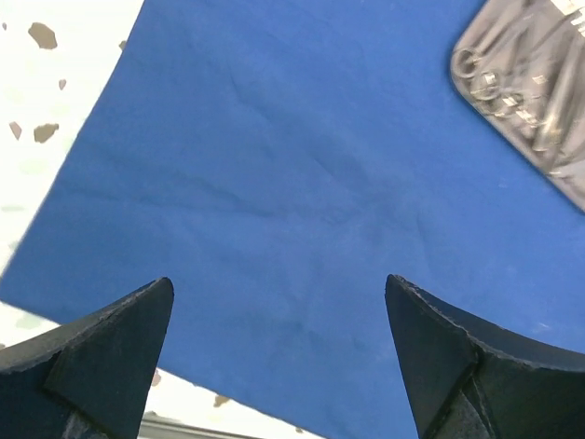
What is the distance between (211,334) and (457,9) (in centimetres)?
36.1

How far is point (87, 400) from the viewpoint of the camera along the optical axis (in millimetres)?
87

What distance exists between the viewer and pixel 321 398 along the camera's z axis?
33.5cm

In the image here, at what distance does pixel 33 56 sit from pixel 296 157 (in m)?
0.211

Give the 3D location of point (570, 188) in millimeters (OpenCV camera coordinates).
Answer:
(281, -31, 358)

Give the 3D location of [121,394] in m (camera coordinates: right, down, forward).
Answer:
(-0.049, 0.050, 0.104)

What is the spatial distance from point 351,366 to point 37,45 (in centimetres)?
36.8

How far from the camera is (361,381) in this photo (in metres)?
0.341

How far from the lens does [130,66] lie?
28.2 cm

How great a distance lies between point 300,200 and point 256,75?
0.110m

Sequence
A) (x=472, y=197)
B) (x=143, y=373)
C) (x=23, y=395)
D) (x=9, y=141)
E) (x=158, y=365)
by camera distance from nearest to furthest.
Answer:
(x=23, y=395), (x=143, y=373), (x=9, y=141), (x=158, y=365), (x=472, y=197)

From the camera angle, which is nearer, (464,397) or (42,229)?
(464,397)

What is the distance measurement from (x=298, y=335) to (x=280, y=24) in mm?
266

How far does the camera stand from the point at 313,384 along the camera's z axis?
0.332 metres

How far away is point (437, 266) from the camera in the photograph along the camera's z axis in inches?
13.50

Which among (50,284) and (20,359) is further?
(50,284)

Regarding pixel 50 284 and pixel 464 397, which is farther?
pixel 50 284

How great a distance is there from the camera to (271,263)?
316 mm

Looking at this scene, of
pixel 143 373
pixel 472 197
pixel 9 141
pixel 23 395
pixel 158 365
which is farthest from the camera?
pixel 472 197

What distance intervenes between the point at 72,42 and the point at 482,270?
40.5 centimetres

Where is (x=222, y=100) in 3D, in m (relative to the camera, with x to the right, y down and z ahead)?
(-0.057, -0.097, 0.296)

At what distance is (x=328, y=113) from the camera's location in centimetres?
31.2

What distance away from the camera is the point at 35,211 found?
11.02 inches
